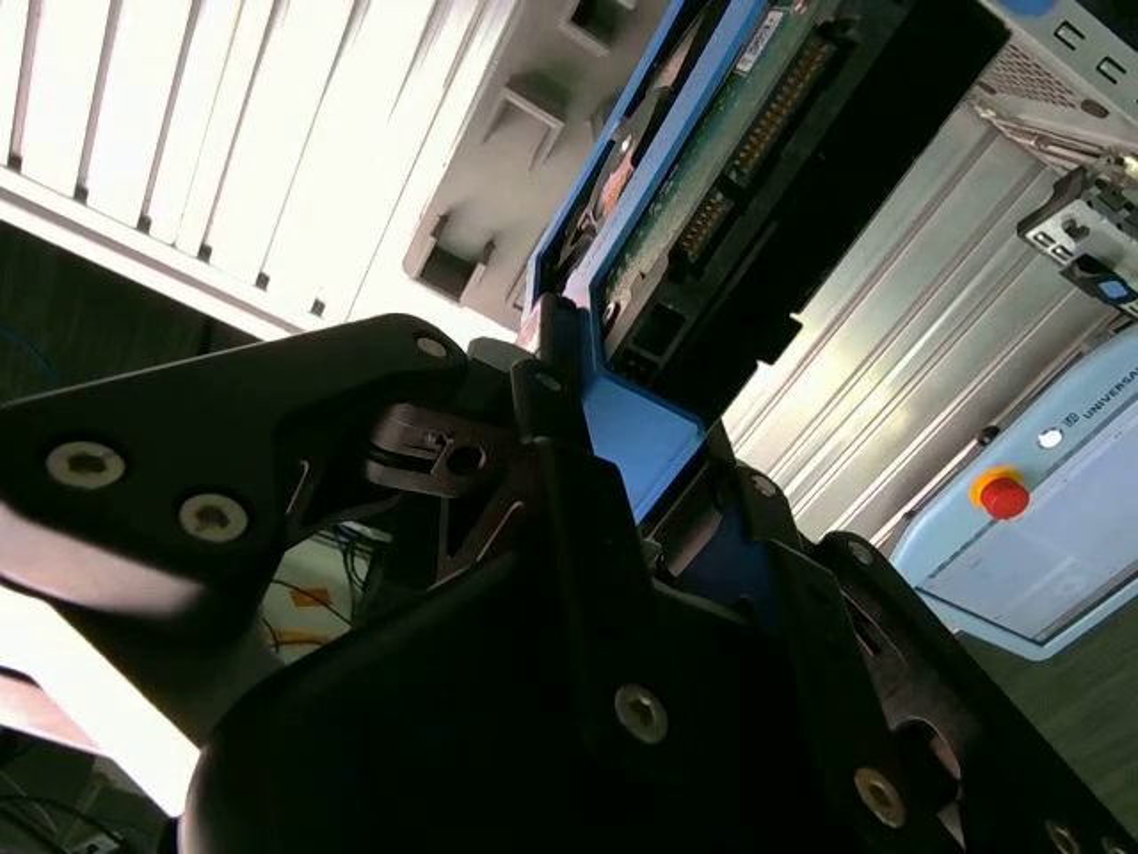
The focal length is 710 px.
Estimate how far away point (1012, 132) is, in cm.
39.3
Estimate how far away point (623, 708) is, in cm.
6.7
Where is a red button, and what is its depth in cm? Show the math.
Location: (1005, 497)
Endpoints: (988, 482), (1020, 513)
Span in the image = sqrt((1020 - 988)**2 + (513 - 482)**2) = 45 px
Physical span ~ 3.0 cm
Depth = focal length * physical span / span in the image = 710 * 3.0 / 45 = 47.3 cm
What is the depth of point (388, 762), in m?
0.06
